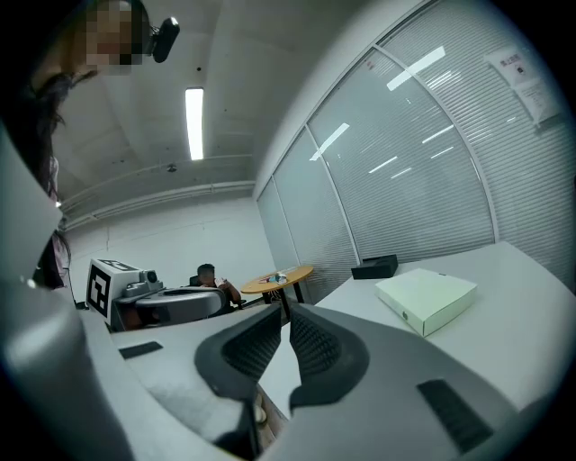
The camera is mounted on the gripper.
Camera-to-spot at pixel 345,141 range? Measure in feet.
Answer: I'd estimate 3.2 feet.
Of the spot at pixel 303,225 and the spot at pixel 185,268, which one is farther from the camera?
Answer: The spot at pixel 185,268, I'd say.
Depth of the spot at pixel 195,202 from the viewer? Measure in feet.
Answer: About 7.8 feet.
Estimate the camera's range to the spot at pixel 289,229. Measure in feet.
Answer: Depth: 6.7 feet.
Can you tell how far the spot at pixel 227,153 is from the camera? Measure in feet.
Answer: That's 8.1 feet.
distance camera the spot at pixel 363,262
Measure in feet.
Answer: It's roughly 2.8 feet from the lens.
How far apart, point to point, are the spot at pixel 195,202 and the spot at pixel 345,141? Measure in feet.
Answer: Best guess: 9.0 feet.
